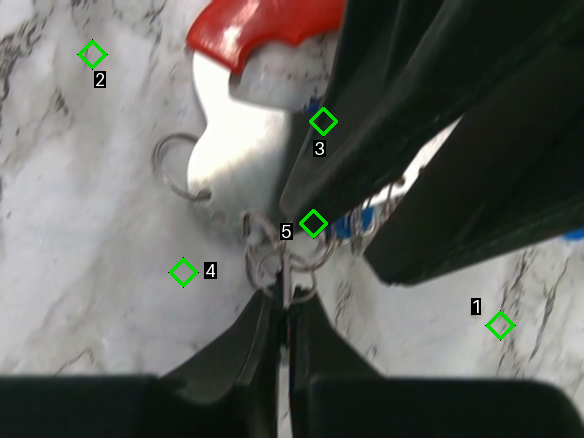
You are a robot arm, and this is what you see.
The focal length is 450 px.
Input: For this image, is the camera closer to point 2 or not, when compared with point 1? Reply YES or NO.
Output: YES
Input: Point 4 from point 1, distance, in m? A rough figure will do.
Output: roughly 0.13 m
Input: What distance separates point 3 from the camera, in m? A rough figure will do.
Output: roughly 0.09 m
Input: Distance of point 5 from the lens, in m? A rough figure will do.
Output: roughly 0.09 m
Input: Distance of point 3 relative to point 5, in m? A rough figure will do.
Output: roughly 0.02 m
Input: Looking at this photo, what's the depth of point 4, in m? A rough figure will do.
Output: roughly 0.16 m
